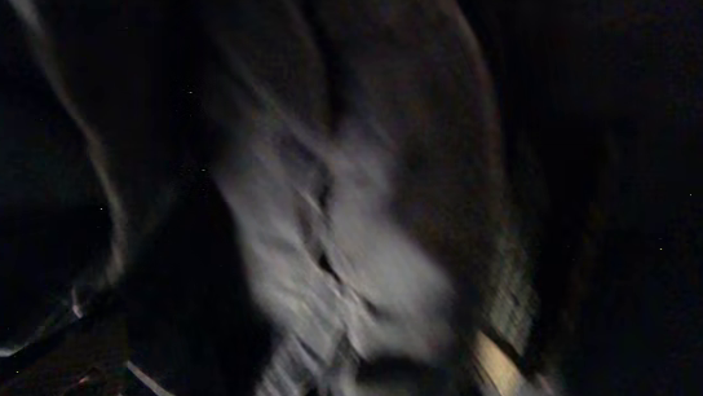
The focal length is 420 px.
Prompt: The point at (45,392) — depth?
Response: 6.8 cm

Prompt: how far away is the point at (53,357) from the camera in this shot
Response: 6.9 cm

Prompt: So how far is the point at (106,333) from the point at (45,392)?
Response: 1.8 cm

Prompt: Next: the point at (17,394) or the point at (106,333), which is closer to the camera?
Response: the point at (17,394)

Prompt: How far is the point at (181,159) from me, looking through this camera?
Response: 11.1 cm

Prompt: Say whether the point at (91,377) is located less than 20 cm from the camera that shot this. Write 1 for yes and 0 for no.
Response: 1

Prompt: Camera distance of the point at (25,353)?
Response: 6.7 cm

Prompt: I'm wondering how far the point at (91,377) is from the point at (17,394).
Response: 2.0 cm

